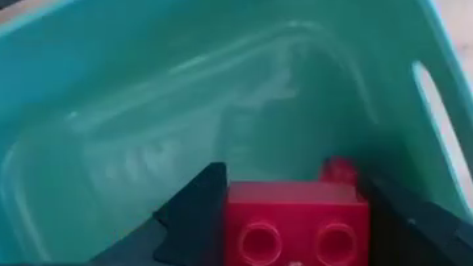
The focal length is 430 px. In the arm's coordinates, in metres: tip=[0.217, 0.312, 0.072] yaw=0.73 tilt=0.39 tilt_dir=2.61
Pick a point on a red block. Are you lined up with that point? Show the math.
Red block: pixel (291, 265)
Where the gripper would land: (295, 186)
Offset right in the picture ~ 0.001 m
Offset up in the picture ~ -0.013 m
Picture right, in the arm's axes = (cos(yaw), sin(yaw)) = (cos(0.73), sin(0.73)) = (0.745, 0.667)
Picture up, in the arm's axes = (-sin(yaw), cos(yaw)) = (-0.667, 0.745)
Move = offset right * picture right + offset up * picture up = 0.001 * (0.745, 0.667) + (-0.013) * (-0.667, 0.745) = (0.009, -0.009) m
New position = tip + move = (0.217, 0.312) + (0.009, -0.009) = (0.226, 0.303) m
Length of the move = sqrt(0.009**2 + (-0.009)**2) = 0.013 m
Lined up (within 0.02 m)? 0.013 < 0.02, so yes
